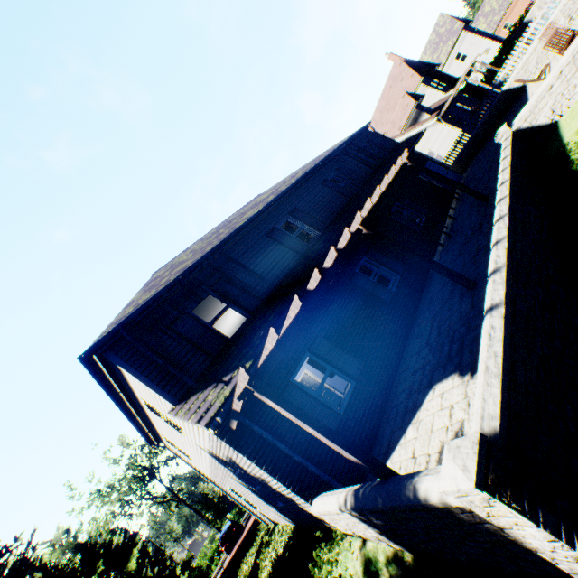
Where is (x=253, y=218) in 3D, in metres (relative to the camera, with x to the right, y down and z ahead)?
(-1.33, -2.65, 10.80)

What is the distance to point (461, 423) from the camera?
436 centimetres

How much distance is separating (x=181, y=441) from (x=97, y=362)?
4.83 metres

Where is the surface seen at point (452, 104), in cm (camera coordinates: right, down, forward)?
(1607, -1810, 2833)

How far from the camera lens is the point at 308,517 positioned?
724 cm

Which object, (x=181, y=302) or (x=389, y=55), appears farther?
(x=389, y=55)

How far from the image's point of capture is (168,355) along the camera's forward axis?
742 centimetres

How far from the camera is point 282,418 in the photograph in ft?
23.1

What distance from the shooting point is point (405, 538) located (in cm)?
403

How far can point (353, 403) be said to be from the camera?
7.67 metres

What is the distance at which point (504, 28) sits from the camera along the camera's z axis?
2248 inches

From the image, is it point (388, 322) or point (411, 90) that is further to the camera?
point (411, 90)

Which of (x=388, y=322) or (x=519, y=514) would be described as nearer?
(x=519, y=514)

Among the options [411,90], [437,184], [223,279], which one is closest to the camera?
[223,279]

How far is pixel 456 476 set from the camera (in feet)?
7.57

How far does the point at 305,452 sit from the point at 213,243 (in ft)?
24.9

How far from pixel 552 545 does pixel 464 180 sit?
1764 centimetres

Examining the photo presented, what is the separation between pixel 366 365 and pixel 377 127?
38804 mm

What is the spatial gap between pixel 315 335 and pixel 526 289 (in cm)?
554

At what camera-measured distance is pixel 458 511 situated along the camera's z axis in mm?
2676

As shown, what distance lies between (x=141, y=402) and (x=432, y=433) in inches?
331

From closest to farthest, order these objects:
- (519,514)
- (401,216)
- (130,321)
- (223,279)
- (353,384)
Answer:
(519,514) < (130,321) < (353,384) < (223,279) < (401,216)

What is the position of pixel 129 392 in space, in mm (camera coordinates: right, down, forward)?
(-5037, 3268, 9133)
